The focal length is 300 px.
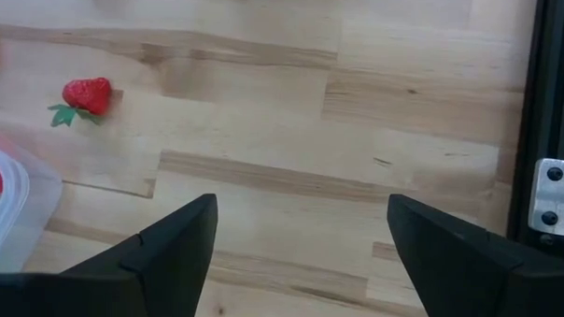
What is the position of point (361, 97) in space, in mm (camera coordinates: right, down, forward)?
(64, -49, 243)

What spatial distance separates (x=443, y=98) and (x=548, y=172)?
0.279 feet

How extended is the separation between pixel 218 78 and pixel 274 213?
0.122 m

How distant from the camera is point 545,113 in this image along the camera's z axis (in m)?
0.212

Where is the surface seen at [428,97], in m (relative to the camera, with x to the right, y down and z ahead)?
(0.115, -0.048, 0.238)

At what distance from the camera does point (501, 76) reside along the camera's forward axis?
0.764 ft

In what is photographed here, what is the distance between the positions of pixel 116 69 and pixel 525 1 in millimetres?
339

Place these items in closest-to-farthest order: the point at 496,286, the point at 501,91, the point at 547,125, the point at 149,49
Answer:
the point at 496,286, the point at 547,125, the point at 501,91, the point at 149,49

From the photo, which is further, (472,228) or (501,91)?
(501,91)

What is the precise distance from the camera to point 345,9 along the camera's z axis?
0.247m

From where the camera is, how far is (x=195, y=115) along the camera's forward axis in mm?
255

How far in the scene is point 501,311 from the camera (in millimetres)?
62

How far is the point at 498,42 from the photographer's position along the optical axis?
0.769ft

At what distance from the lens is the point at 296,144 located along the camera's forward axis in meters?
0.246

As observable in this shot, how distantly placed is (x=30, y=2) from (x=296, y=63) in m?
0.252

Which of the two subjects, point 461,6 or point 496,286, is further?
point 461,6

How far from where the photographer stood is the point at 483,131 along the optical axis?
0.763ft
